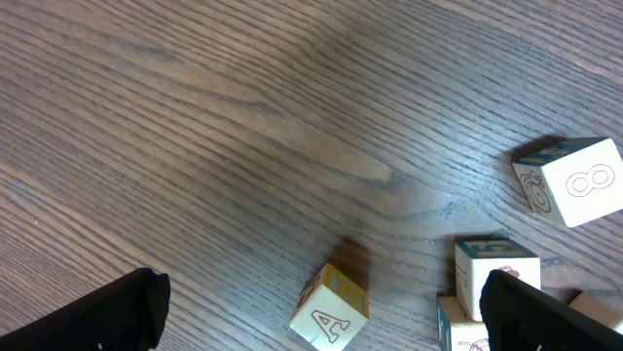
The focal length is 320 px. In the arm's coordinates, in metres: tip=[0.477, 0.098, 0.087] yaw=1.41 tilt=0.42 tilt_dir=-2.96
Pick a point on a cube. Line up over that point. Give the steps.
Cube: pixel (569, 175)
Going straight down, the gripper lands at: (334, 224)
Error right in the image ≈ 0.106 m
Error up in the image ≈ 0.033 m
Image right, in the arm's axes = (cos(yaw), sin(yaw)) = (cos(1.41), sin(1.41)) = (0.160, 0.987)
Image up, in the arm's axes = (-sin(yaw), cos(yaw)) = (-0.987, 0.160)
Move = error right * image right + error up * image up = 0.106 * (0.160, 0.987) + 0.033 * (-0.987, 0.160) = (-0.016, 0.110) m
New position = tip + move = (0.477, 0.098) + (-0.016, 0.110) = (0.461, 0.208) m
Distance to move = sqrt((-0.016)^2 + 0.110^2) = 0.111 m
Lined up before the move (within 0.02 m)? 0.111 >= 0.02, so no
